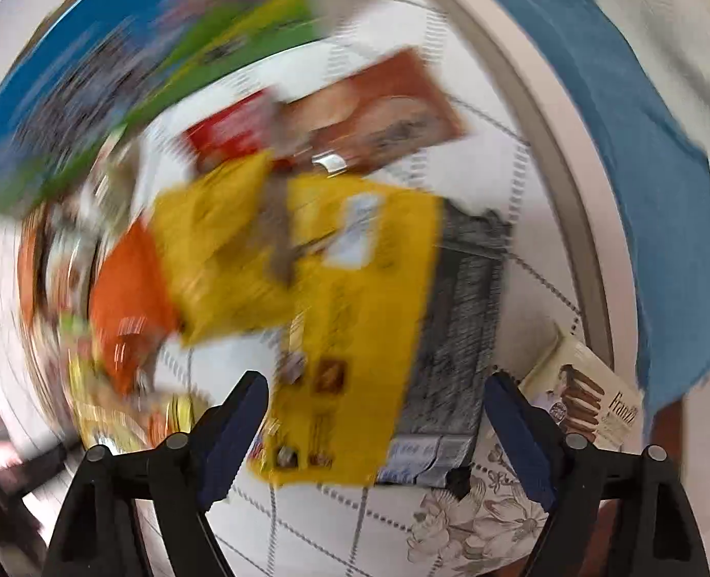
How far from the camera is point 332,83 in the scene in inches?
6.51

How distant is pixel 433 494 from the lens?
0.146 m

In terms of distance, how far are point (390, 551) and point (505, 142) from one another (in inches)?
10.03

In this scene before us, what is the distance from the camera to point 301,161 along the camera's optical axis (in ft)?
0.536

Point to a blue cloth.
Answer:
(650, 172)

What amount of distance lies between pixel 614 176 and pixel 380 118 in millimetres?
153

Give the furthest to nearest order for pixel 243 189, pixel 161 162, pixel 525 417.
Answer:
pixel 161 162, pixel 243 189, pixel 525 417

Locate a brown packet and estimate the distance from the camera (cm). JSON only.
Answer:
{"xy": [378, 111], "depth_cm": 16.1}

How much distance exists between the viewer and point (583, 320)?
14.6 cm

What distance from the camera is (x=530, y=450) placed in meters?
0.067

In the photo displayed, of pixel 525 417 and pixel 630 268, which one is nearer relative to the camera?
pixel 525 417

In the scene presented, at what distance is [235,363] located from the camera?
0.546ft

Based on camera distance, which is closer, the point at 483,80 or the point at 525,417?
the point at 525,417

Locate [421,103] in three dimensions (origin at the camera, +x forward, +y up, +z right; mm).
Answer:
(158, 106, 37)

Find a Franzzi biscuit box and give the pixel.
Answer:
[588, 398]

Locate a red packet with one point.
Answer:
[234, 131]

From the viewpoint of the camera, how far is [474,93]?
0.154m

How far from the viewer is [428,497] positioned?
14.6 cm

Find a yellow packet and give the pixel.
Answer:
[337,311]

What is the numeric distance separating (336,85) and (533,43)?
0.139 m

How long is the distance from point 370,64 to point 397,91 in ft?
0.095

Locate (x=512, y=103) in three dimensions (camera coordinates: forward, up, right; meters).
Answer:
(0.150, 0.111, 0.093)

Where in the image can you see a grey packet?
(460, 331)
